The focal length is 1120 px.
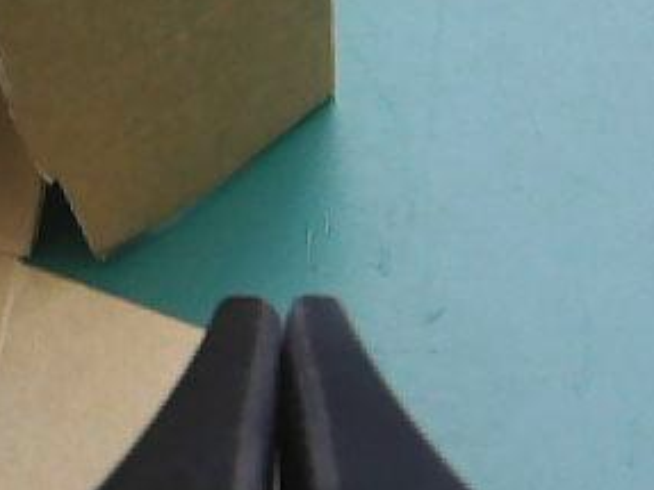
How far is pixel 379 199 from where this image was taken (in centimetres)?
37.1

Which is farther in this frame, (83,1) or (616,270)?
(616,270)

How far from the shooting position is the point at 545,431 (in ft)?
1.12

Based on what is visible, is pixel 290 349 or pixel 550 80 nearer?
pixel 290 349

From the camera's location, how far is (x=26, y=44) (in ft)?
0.86

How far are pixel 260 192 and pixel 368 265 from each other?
43mm

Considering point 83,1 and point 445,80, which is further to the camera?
point 445,80

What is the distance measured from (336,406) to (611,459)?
257 millimetres

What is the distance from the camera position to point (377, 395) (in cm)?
10.0

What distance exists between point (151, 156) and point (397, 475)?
10.08 inches

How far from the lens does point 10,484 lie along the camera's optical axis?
1.087 ft

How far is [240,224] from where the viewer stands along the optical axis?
0.37 meters

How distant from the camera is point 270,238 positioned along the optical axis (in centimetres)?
36.5

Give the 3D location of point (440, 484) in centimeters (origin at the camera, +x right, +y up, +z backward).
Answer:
(0.8, -1.7, -8.8)

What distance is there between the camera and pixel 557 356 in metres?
0.35

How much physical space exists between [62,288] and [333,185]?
0.09m

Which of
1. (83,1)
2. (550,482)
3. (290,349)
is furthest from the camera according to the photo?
(550,482)

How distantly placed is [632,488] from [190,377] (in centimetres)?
25.8

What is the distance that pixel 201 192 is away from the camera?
37.1cm

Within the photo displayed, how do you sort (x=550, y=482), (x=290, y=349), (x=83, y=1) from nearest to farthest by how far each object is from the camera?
(x=290, y=349)
(x=83, y=1)
(x=550, y=482)

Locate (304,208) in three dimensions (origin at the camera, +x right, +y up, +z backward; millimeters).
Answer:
(-7, 12, -369)

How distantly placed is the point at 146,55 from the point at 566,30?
0.17 meters

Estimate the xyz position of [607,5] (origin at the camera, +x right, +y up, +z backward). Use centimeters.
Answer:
(10.0, 8.5, -40.1)
